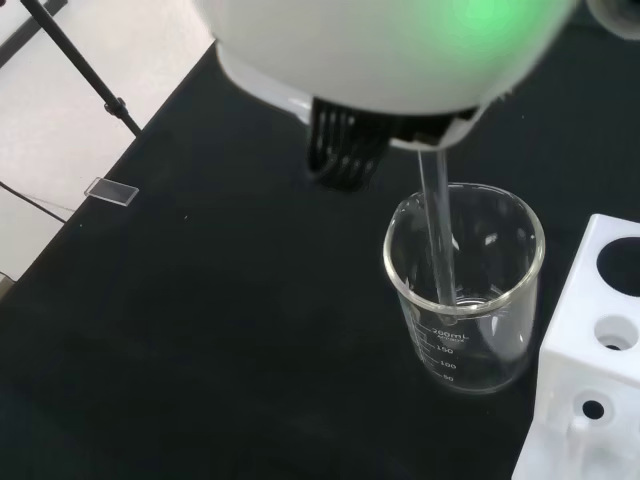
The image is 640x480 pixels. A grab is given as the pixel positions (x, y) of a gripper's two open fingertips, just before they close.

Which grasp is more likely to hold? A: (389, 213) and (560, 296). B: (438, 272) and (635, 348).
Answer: A

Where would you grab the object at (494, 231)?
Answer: [[365, 270], [567, 248]]

